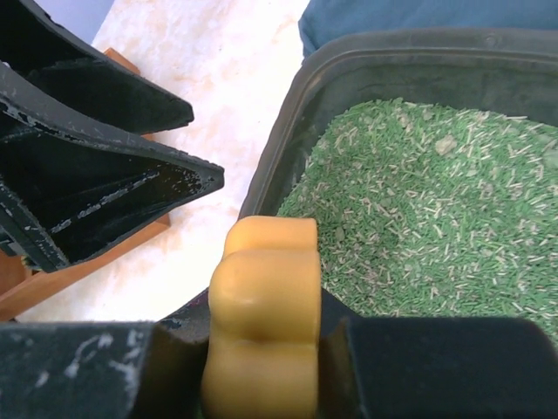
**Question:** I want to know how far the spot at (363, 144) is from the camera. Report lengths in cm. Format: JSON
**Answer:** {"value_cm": 28.1}

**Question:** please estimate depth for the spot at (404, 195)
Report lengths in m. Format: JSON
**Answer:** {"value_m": 0.252}

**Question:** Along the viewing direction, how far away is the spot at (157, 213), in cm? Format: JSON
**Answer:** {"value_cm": 16.1}

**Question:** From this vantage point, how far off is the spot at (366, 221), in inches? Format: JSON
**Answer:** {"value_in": 10.3}

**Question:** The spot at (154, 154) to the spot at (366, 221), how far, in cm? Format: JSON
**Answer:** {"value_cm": 17.2}

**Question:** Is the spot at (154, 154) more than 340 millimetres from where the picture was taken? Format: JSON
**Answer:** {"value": false}

